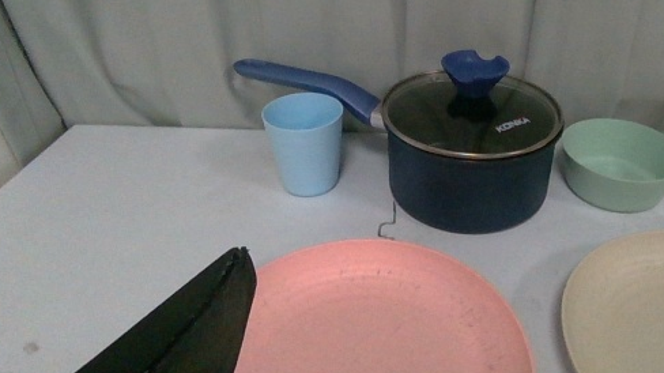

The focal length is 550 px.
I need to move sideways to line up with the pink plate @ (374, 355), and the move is four centimetres to the left.
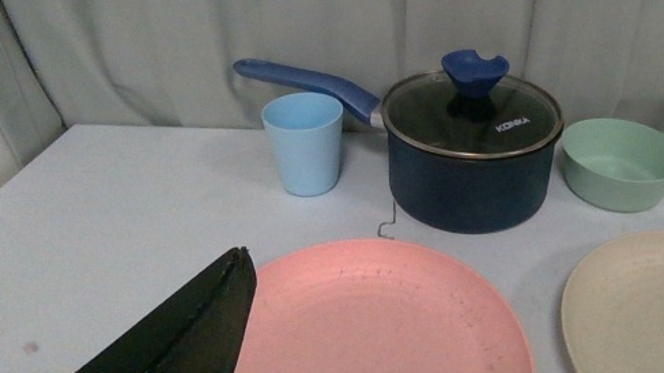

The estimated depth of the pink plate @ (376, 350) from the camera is thirty-nine centimetres.
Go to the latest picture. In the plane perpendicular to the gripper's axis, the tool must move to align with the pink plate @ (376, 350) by four centimetres to the left and twenty-five centimetres down.
